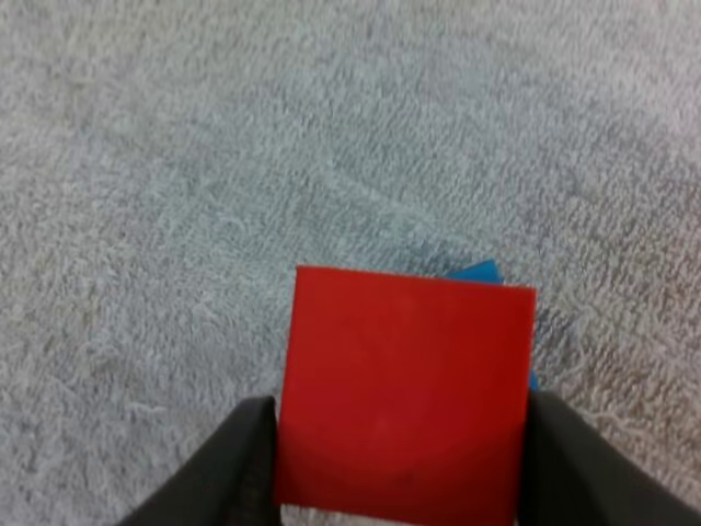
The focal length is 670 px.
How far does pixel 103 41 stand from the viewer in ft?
0.743

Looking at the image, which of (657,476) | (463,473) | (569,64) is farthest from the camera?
(569,64)

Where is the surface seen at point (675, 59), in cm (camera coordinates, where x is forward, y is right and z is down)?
(21.4, 10.1, -6.8)

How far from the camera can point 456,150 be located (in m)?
0.211

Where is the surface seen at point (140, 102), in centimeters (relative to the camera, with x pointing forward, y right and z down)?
(22.1, -7.2, -5.6)

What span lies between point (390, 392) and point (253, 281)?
0.104m

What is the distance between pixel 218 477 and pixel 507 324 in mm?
52

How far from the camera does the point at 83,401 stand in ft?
0.671

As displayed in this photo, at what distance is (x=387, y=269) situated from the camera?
20.6 cm

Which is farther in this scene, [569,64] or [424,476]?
[569,64]

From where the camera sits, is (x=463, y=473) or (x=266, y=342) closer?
(x=463, y=473)

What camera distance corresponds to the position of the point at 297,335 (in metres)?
0.115

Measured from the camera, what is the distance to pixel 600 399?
0.639ft

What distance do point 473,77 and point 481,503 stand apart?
148 millimetres

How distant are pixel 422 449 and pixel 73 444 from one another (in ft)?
0.446

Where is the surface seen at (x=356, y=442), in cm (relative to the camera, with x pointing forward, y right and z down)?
(11.4, 0.0, 2.9)

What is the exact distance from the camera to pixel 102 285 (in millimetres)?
210

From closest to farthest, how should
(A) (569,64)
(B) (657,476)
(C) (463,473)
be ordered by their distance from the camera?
(C) (463,473) < (B) (657,476) < (A) (569,64)

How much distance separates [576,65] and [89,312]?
173 mm

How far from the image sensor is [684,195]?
20.6cm

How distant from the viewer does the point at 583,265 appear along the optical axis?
0.202 m

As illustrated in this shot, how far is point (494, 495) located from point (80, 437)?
14.3 centimetres

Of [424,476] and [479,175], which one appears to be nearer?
[424,476]
